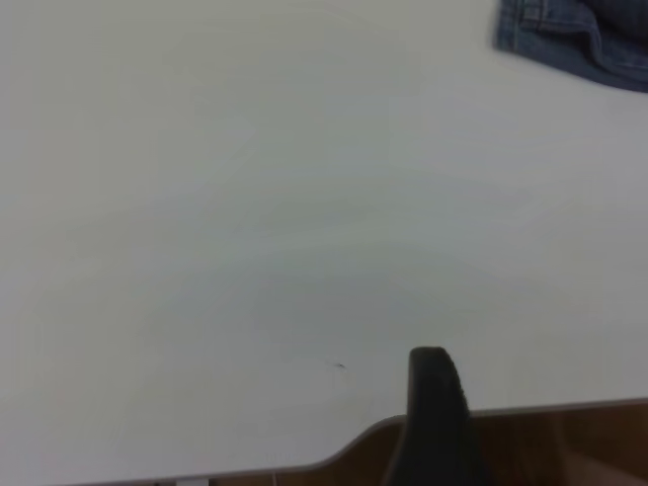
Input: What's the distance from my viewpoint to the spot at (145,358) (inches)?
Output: Somewhere near 15.5 inches.
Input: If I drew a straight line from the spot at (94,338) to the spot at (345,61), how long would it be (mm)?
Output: 296 millimetres
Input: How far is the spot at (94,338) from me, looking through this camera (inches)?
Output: About 15.9 inches.
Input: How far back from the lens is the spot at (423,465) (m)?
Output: 0.085 metres.
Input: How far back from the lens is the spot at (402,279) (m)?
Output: Approximately 0.413 metres.
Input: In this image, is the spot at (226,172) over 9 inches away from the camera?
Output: Yes.
